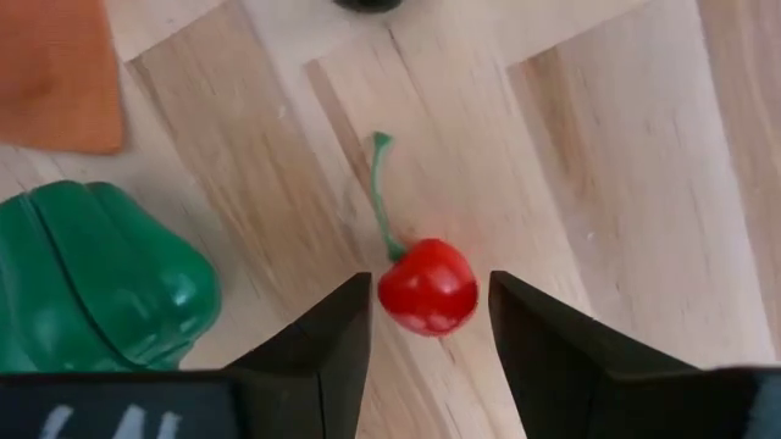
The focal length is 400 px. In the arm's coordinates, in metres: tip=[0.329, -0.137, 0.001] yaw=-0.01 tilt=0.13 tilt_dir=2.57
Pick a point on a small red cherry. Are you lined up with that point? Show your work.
Small red cherry: pixel (426, 287)
Spot straight below the gripper: (436, 286)
Error right in the image ~ -0.002 m
Error up in the image ~ 0.002 m
Image right, in the arm's axes = (cos(yaw), sin(yaw)) = (cos(-0.01), sin(-0.01)) = (1.000, -0.010)
Image up, in the arm's axes = (-sin(yaw), cos(yaw)) = (0.010, 1.000)
Move = error right * image right + error up * image up = -0.002 * (1.000, -0.010) + 0.002 * (0.010, 1.000) = (-0.002, 0.002) m
Target = tip + move = (0.329, -0.137) + (-0.002, 0.002) = (0.327, -0.135) m
Length of the move = sqrt((-0.002)**2 + 0.002**2) = 0.003 m
Lined up (within 0.02 m)? 0.003 < 0.02, so yes
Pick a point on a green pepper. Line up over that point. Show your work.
Green pepper: pixel (99, 281)
Spot straight below the gripper: (436, 286)
Error right in the image ~ -0.074 m
Error up in the image ~ 0.011 m
Image right, in the arm's axes = (cos(yaw), sin(yaw)) = (cos(-0.01), sin(-0.01)) = (1.000, -0.010)
Image up, in the arm's axes = (-sin(yaw), cos(yaw)) = (0.010, 1.000)
Move = error right * image right + error up * image up = -0.074 * (1.000, -0.010) + 0.011 * (0.010, 1.000) = (-0.074, 0.012) m
Target = tip + move = (0.329, -0.137) + (-0.074, 0.012) = (0.255, -0.125) m
Length of the move = sqrt((-0.074)**2 + 0.012**2) = 0.075 m
Lined up before moving (within 0.02 m)? 0.075 >= 0.02, so no
